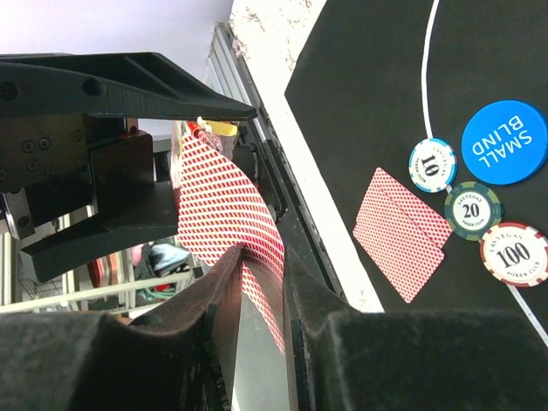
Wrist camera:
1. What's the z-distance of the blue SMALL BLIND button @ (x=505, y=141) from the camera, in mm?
It's about 201 mm away.
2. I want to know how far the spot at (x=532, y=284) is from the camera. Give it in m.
0.198 m, roughly.
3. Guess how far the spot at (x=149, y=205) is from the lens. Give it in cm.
22.4 cm.
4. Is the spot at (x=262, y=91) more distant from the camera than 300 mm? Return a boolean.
true
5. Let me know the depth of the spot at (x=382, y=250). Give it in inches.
Depth: 12.2 in.
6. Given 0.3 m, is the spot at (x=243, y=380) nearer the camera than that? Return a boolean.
false
